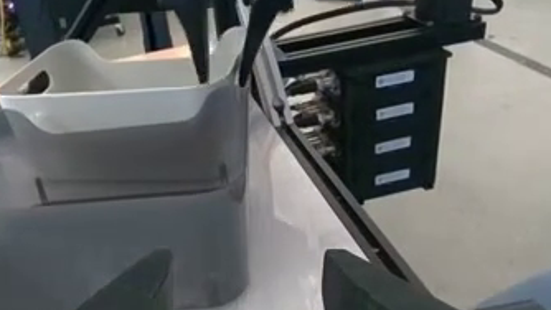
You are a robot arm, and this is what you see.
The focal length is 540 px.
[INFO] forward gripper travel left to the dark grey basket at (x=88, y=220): 6.0 inches.
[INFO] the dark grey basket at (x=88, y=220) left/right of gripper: Left.
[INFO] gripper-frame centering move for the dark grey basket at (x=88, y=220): 2.7 inches to the left, 2.3 inches down.
